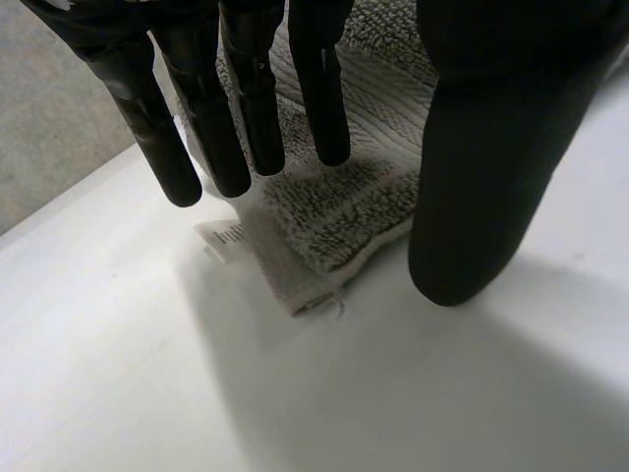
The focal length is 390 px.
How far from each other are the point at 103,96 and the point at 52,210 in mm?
187

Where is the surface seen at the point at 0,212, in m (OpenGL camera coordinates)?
(-0.459, 0.038, -0.557)

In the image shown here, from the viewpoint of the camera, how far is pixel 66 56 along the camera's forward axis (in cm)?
53.3

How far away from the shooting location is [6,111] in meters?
0.523

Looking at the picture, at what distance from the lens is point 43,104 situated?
21.21 inches

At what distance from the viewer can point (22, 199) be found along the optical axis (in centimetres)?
56.3

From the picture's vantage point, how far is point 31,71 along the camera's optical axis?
521mm

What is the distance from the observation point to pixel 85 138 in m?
0.574

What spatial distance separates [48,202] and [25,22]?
242 mm

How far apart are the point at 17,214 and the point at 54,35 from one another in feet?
0.854

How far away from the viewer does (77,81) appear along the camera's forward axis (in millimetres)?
547

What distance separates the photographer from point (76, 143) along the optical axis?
571 mm

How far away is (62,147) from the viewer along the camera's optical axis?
1.854 feet

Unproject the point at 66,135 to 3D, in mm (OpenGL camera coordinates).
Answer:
(-366, 153, -562)

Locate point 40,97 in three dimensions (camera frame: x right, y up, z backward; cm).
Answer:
(-38.4, 19.8, -53.4)
